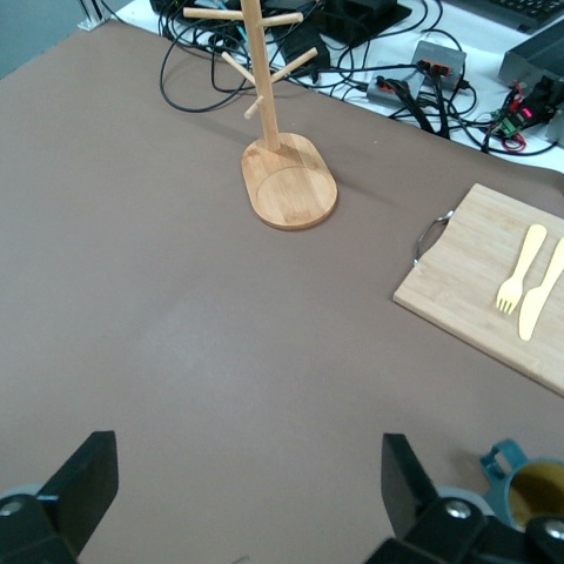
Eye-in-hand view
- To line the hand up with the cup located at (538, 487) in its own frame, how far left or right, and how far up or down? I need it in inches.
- 10.6 inches right, 6.3 inches down
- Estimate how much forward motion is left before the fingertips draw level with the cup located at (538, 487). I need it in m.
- around 0.272 meters
